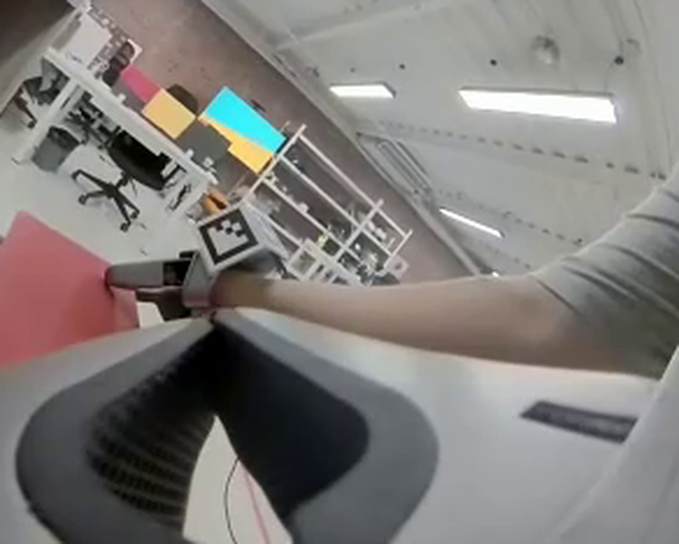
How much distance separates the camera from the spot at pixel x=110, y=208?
About 2.09 m.
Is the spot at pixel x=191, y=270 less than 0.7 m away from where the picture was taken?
Yes.
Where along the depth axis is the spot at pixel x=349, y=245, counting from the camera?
About 5.78 m.
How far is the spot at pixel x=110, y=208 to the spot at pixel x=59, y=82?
About 1.09 m.
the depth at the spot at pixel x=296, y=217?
About 5.33 m.
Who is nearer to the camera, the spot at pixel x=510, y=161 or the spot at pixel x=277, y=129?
The spot at pixel x=510, y=161.
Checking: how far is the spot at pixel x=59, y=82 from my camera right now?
About 1.72 m.
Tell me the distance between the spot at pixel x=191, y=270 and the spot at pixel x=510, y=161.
About 4.01 m.
